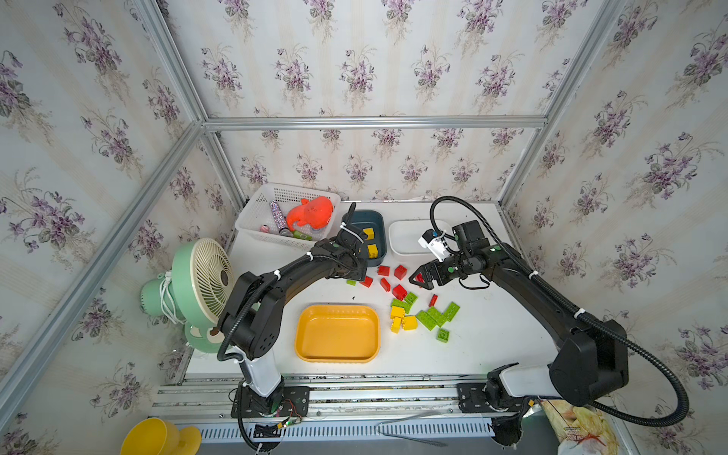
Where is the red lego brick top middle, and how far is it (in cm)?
(400, 271), 97.6 cm
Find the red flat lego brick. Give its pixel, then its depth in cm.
(383, 283), 95.8 cm
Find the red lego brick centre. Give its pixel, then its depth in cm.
(399, 292), 93.7 cm
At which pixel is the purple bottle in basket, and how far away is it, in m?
(280, 218), 1.112 m
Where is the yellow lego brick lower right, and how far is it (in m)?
(408, 322), 0.870 m
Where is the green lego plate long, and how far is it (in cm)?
(423, 316), 89.6 cm
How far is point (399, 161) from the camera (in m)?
1.164
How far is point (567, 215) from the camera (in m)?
0.925
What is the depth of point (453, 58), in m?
0.879
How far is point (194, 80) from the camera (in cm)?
92.4
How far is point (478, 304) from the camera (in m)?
0.929
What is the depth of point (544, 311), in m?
0.483
